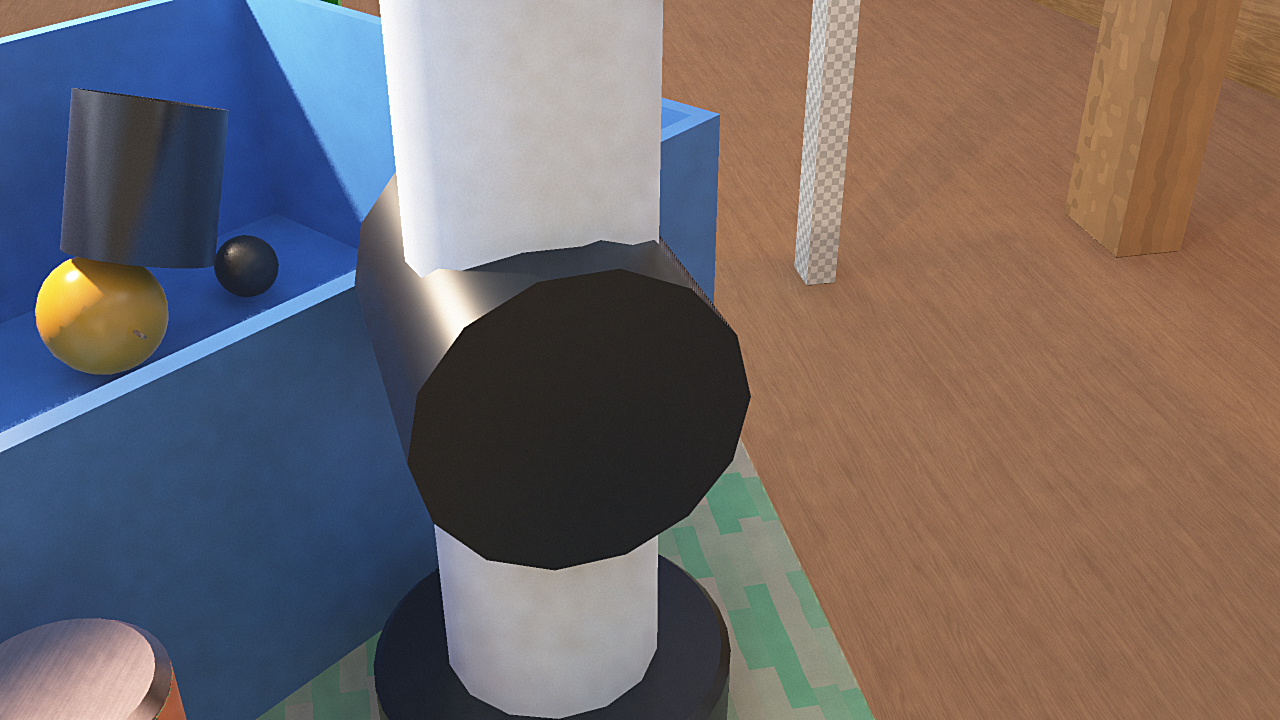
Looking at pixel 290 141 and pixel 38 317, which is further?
pixel 290 141

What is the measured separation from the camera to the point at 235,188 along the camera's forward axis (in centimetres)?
89.7

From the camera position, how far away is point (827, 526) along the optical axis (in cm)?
187.6

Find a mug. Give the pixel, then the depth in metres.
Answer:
(143, 180), 0.685 metres

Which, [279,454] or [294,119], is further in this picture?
[294,119]

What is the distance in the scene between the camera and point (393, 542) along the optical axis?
1.817 feet

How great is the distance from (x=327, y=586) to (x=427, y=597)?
4.2 cm

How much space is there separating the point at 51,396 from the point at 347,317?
0.33 meters

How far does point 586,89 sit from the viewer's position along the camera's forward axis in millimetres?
354

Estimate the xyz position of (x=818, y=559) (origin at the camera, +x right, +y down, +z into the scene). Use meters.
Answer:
(0.255, 0.285, 1.814)

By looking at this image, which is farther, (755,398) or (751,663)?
(755,398)

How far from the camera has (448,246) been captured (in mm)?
382

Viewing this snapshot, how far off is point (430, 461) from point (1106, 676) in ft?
4.77

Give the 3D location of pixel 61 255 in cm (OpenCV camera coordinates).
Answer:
(-36.9, -6.7, 81.1)

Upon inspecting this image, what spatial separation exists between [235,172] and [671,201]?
1.314 ft

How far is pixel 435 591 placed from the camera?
1.764 ft

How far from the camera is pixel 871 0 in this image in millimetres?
4188

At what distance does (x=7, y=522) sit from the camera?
15.89 inches
